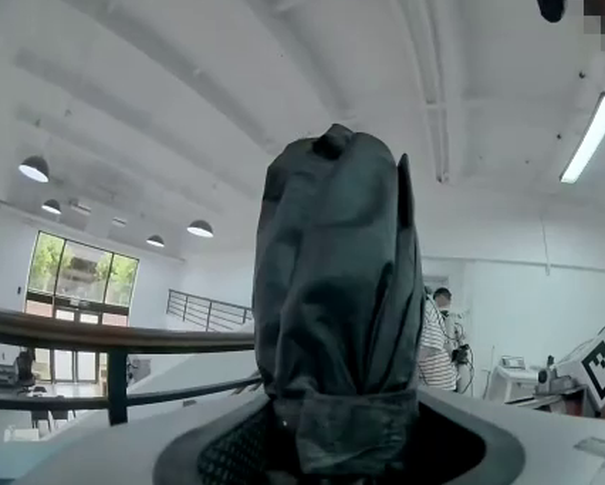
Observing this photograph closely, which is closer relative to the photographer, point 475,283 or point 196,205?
point 475,283

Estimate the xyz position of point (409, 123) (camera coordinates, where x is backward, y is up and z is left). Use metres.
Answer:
(-2.563, 1.662, -1.357)

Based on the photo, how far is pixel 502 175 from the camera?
2441mm

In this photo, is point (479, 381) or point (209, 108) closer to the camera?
point (479, 381)

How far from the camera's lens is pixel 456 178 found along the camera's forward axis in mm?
2900

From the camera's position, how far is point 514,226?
2.187 m

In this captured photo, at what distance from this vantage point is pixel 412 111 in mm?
2386

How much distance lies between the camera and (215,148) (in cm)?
398.6

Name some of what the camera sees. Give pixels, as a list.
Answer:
- umbrella [335, 283]

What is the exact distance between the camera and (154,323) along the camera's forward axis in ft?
20.247

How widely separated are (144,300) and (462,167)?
886.3 centimetres

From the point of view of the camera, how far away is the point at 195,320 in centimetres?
572.5

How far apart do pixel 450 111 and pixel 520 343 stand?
116.53 inches

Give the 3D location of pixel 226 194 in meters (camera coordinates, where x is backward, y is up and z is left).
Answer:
(-5.335, 1.213, 1.869)

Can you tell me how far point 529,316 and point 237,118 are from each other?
5.044 meters

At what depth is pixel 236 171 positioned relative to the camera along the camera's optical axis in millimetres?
4542

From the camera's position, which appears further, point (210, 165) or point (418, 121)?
point (210, 165)

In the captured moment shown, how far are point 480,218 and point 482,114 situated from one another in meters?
1.444
